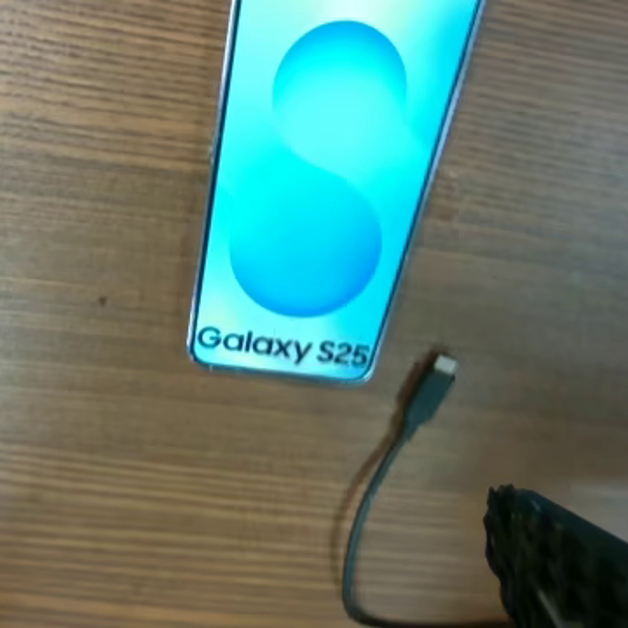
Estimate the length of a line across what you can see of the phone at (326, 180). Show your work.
Physical span ≈ 7.0 cm
Endpoints: (212, 166), (425, 194)
Span in pixels = √((425 - 212)² + (194 - 166)²) = 215 px
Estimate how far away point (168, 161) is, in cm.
18.5
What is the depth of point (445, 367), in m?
0.221
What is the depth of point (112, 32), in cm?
16.8
